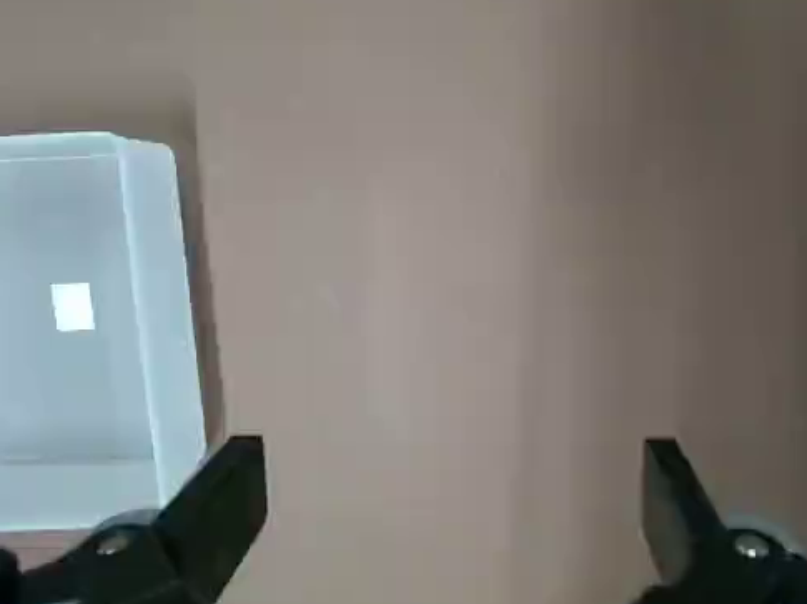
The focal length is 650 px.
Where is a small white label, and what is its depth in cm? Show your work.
Pixel: (74, 305)
Endpoints: (71, 284), (74, 330)
Apparent span = sqrt((74 - 71)**2 + (330 - 284)**2) = 46 px
Physical span ~ 4.5 cm
Distance from the camera = focal length * physical span / apparent span = 650 * 4.5 / 46 = 63.6 cm
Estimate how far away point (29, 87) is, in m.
0.588
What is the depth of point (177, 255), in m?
0.591
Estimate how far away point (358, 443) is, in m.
0.631
